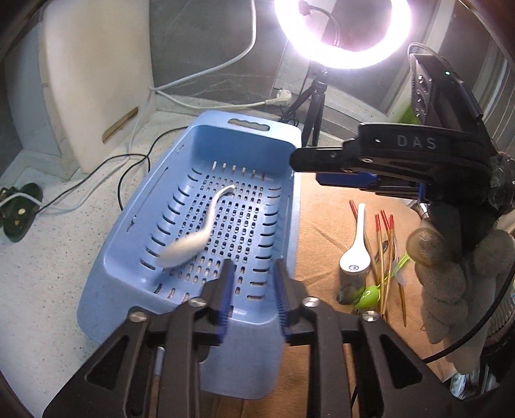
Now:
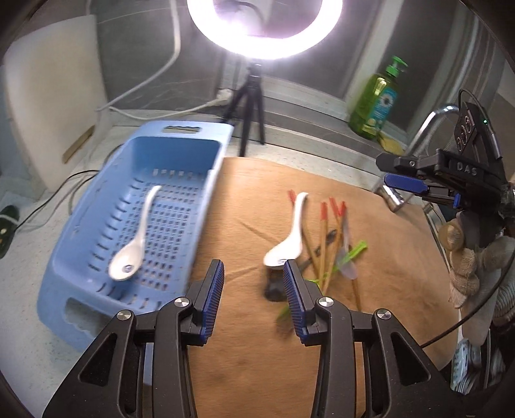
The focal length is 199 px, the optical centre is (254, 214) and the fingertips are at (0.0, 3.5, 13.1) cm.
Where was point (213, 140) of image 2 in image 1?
[285, 141]
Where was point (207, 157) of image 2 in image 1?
[277, 157]
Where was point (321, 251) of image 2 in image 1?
[379, 259]
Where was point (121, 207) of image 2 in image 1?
[179, 199]
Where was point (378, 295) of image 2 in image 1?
[417, 302]
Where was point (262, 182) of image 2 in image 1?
[328, 190]
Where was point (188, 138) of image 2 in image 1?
[258, 135]
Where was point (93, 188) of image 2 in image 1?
[155, 174]
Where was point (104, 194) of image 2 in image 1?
[164, 183]
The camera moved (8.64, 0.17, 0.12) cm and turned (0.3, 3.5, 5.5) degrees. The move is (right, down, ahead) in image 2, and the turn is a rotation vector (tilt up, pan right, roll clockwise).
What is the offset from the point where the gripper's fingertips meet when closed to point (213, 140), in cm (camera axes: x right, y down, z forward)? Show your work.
In image 1: (285, 141)
Lens distortion: too large to triangulate
Estimated depth ≈ 29.5 cm
Right of the camera ≈ -6.4 cm
Down from the camera ≈ -11.6 cm
From the fingertips = (right, down, depth) − fingertips = (-6.4, -11.6, 29.5) − (0.0, 3.5, 13.1) = (-6.4, -15.1, 16.4) cm
Would closing now pinch that exact spot? no
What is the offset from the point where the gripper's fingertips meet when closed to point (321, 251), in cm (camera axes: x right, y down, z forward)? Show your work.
In image 1: (379, 259)
Lens distortion: too large to triangulate
Estimated depth ≈ 26.9 cm
Right of the camera ≈ 9.6 cm
Down from the camera ≈ 5.3 cm
From the fingertips = (right, down, depth) − fingertips = (9.6, 5.3, 26.9) − (0.0, 3.5, 13.1) = (9.6, 1.8, 13.8) cm
Would closing now pinch that exact spot? no
